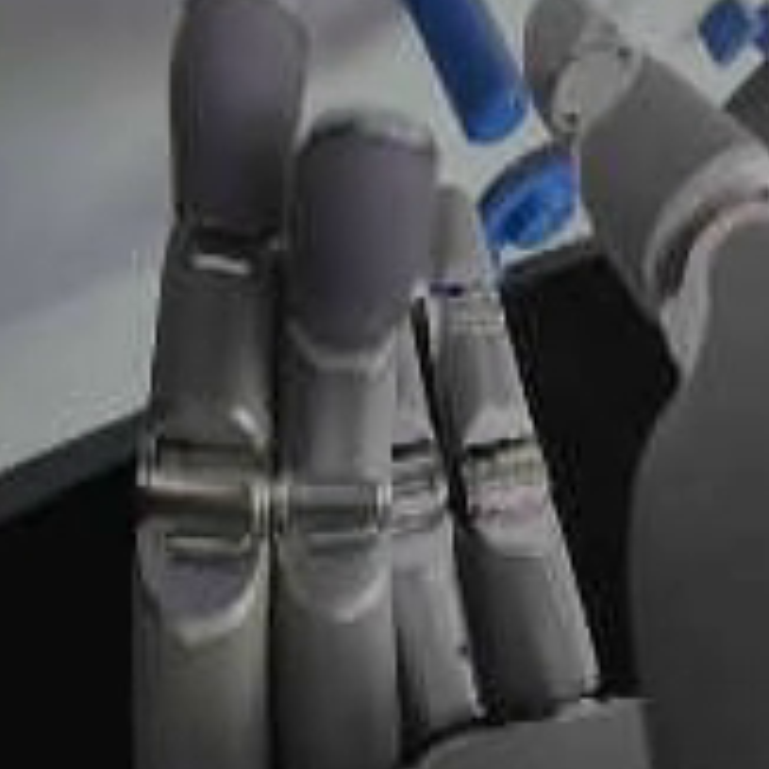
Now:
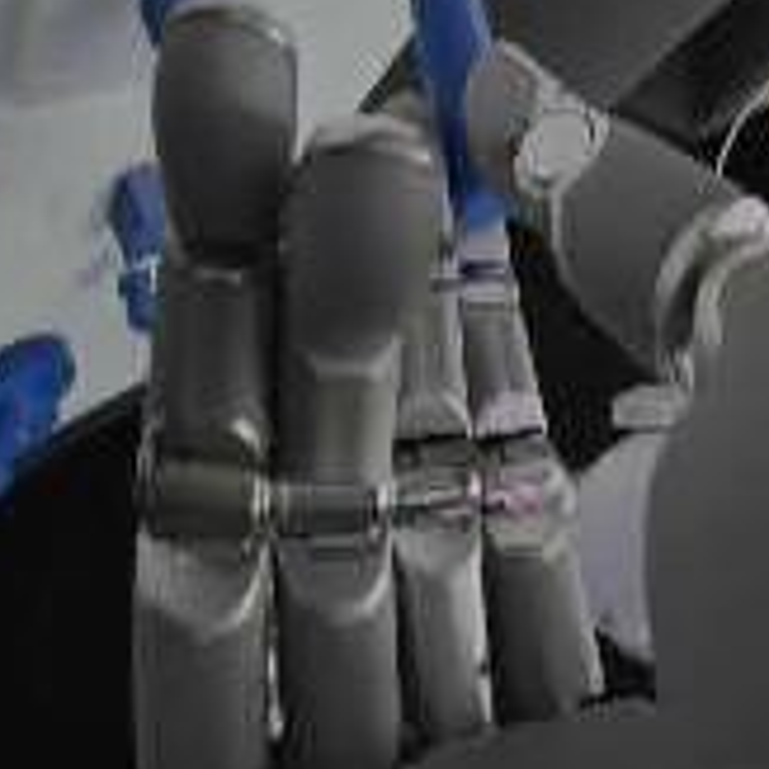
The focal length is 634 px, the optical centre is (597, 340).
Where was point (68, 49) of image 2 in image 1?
out of view
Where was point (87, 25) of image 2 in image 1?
out of view
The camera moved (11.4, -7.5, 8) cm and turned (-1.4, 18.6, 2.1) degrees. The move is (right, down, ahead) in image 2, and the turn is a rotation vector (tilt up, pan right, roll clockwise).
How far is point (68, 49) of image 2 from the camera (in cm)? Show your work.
Same point in image 1: out of view, so can't triangulate
Depth by eye ≈ 11.0 cm
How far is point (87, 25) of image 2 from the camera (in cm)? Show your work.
Same point in image 1: out of view, so can't triangulate
Depth by eye ≈ 11.0 cm
